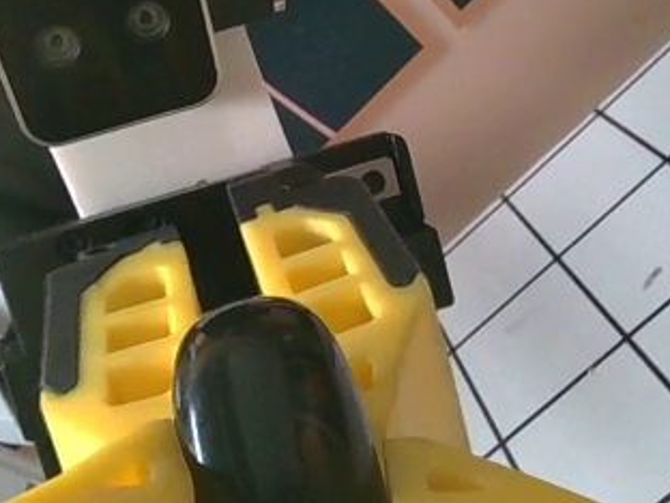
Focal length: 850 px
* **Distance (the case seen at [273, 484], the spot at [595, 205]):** 22 in
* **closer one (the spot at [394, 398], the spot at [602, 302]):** the spot at [394, 398]
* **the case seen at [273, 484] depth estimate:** 3 in
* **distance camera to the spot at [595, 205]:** 24 in
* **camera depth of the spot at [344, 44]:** 28 in
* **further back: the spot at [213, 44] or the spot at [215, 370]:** the spot at [213, 44]
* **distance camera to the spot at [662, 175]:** 23 in
